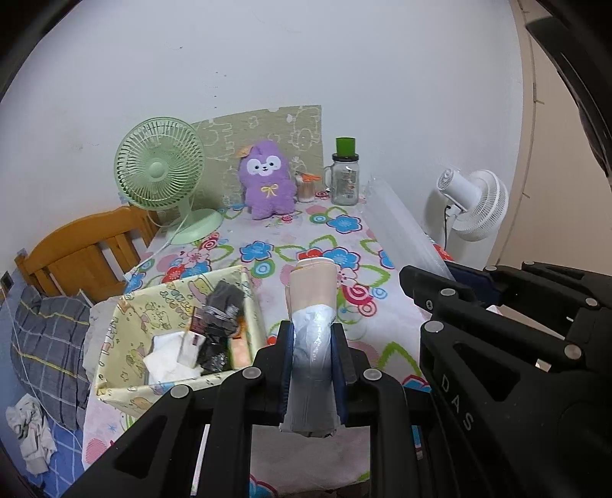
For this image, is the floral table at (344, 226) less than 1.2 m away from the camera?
yes
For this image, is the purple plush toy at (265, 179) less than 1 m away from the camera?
yes
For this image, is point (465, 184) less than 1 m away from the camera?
yes
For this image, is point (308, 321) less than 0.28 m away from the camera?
yes
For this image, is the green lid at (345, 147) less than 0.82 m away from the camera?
yes
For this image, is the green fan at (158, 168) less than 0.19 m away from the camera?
no
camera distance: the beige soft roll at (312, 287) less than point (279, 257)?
yes
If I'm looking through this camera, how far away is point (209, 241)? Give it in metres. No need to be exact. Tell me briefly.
0.54 m from the camera.
